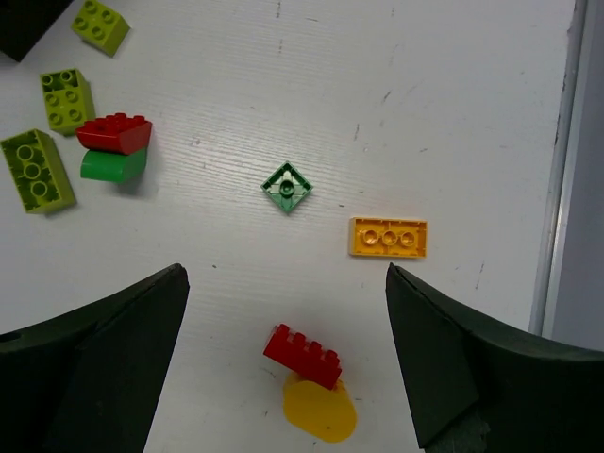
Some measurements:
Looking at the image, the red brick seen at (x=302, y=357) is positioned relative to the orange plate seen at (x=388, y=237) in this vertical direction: down.
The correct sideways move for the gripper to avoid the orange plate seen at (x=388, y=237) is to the left.
